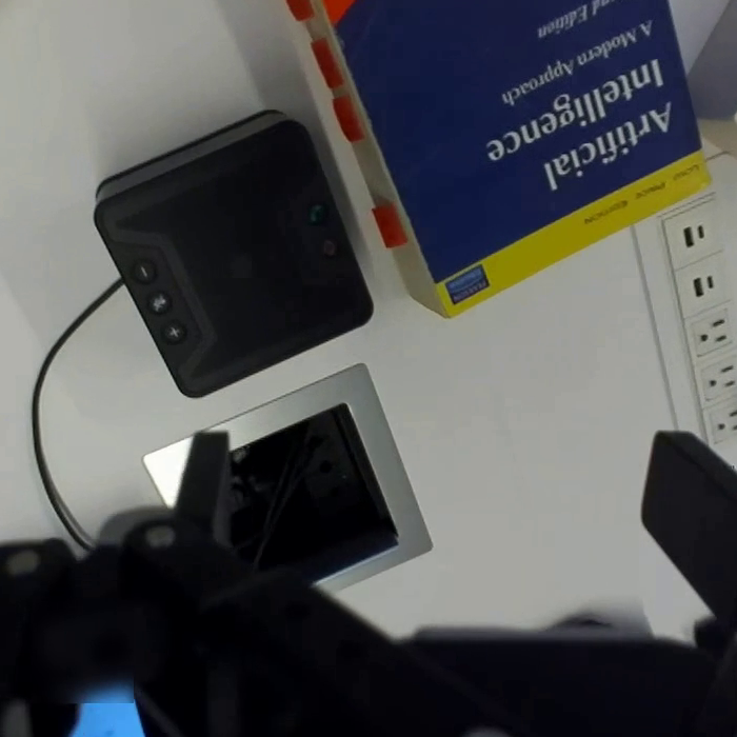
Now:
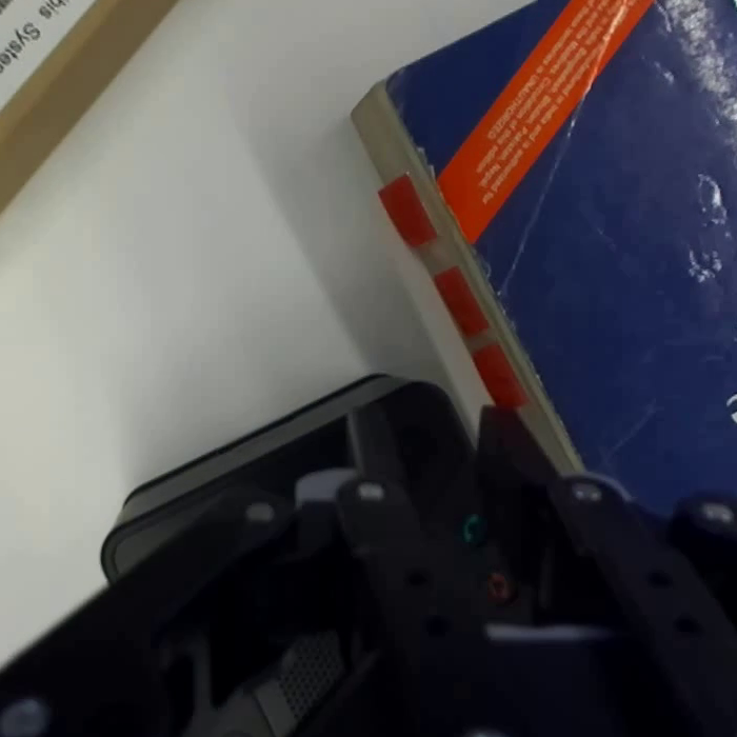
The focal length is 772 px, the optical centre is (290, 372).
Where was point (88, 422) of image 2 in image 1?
[70, 131]
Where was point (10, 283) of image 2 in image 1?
[9, 23]
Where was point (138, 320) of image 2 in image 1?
[104, 58]
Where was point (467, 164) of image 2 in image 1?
out of view
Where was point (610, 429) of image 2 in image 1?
[411, 157]
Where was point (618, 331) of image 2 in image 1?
[424, 92]
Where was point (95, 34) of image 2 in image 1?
out of view
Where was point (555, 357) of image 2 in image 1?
[382, 108]
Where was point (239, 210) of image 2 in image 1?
out of view
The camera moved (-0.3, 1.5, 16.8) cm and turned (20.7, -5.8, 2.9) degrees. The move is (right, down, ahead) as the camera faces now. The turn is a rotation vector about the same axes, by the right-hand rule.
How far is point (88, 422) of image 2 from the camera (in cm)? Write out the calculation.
Match in image 1: (70, 131)
Lens distortion: small
With the camera's turn undone = (70, 131) rotated by (-20.7, 5.8, -2.9) degrees = (156, 428)
Parallax in x = 156 − 88 = 68 px
Pixels from centre = 156 − 290 = -134 px
Depth = (focal length × move right − pixels from centre × move ahead) ÷ parallax = (772 × (-0.3) − (-134) × 16.8) ÷ 68 = (-231.6 − (-2251.2)) ÷ 68 = 2019.6 ÷ 68 = 29.7 cm
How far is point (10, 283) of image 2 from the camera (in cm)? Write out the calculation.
Match in image 1: (9, 23)
Lens distortion: small
With the camera's turn undone = (9, 23) rotated by (-20.7, 5.8, -2.9) degrees = (106, 339)
Parallax in x = 106 − 10 = 96 px
Pixels from centre = 106 − 290 = -184 px
Depth = (focal length × move right − pixels from centre × move ahead) ÷ parallax = (772 × (-0.3) − (-184) × 16.8) ÷ 96 = (-231.6 − (-3091.2)) ÷ 96 = 2859.6 ÷ 96 = 29.8 cm
